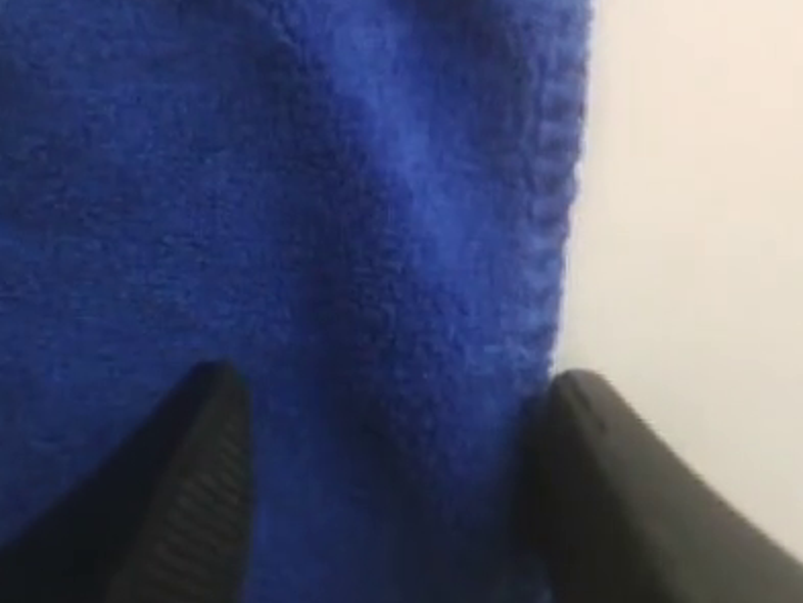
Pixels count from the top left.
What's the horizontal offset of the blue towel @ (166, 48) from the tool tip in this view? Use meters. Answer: left 0.026
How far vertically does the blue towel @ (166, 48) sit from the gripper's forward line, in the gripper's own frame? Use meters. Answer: up 0.045
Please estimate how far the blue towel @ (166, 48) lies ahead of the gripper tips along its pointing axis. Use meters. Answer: 0.015
